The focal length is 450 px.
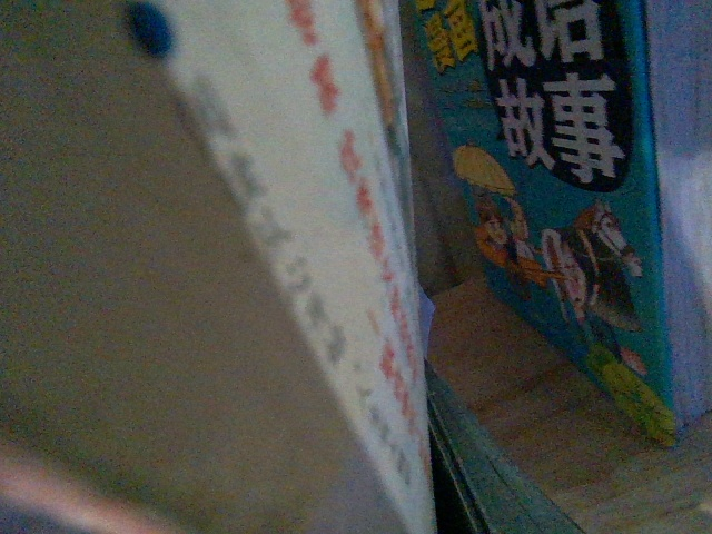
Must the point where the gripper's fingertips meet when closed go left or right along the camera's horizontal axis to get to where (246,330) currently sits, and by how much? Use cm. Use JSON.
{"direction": "left", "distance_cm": 2.0}

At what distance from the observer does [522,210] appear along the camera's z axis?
0.731 feet

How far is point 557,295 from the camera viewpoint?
0.737 ft

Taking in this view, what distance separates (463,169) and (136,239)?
0.843 feet

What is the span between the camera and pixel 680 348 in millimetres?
165

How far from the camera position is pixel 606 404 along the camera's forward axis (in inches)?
8.38

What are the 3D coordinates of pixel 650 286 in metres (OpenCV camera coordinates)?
(0.103, 0.005, 0.154)

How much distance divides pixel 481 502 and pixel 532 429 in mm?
179

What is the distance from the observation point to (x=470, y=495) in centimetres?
6.1

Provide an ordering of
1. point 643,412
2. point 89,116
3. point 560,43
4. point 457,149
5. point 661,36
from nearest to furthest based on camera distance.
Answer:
point 89,116 → point 661,36 → point 560,43 → point 643,412 → point 457,149

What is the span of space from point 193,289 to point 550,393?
231 mm

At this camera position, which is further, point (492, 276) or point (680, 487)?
point (492, 276)

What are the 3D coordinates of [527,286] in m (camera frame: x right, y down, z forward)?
(0.100, 0.008, 0.258)

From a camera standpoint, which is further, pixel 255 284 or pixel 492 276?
pixel 492 276

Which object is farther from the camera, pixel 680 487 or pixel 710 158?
pixel 680 487

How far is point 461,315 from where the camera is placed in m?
0.325

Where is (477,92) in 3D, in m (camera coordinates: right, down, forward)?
(0.060, -0.088, 0.215)

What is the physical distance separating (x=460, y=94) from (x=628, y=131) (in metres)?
0.117

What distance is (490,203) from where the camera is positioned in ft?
0.845

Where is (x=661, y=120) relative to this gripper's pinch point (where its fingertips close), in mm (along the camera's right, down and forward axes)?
(81, -66, 28)

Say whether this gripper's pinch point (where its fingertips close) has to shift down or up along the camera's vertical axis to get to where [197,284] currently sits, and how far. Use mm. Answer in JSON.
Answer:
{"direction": "up", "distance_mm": 20}

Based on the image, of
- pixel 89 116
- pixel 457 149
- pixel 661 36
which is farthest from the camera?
pixel 457 149

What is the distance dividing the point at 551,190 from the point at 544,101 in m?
0.039

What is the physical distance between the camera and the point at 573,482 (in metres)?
0.188

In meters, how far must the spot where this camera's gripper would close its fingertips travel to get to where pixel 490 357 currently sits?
0.190

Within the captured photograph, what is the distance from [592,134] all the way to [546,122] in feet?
0.085

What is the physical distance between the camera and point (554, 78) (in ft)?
0.509
